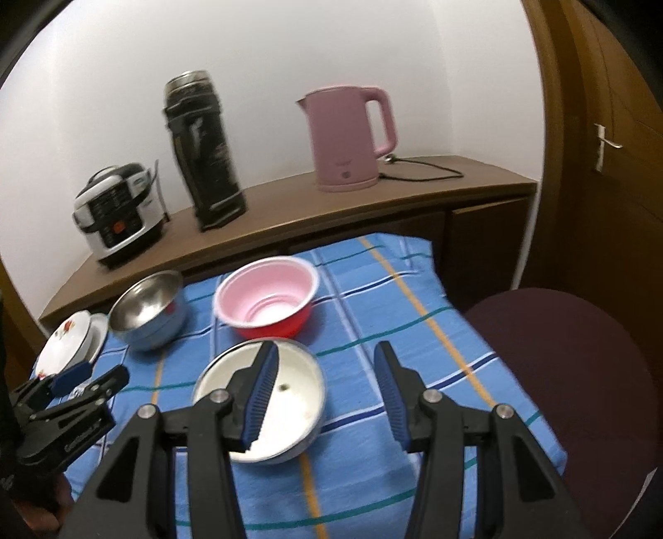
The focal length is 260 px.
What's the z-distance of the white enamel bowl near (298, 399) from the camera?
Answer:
Approx. 20 cm
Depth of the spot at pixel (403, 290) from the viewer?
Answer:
Approx. 29 cm
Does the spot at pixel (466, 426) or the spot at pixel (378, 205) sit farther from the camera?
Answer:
The spot at pixel (378, 205)
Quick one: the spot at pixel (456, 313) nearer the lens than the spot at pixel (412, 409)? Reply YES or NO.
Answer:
NO
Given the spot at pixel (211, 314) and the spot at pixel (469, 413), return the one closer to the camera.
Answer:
The spot at pixel (469, 413)
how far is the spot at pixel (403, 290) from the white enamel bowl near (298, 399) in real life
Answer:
Approx. 17 cm
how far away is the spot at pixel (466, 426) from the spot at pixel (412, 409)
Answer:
Approx. 2 cm
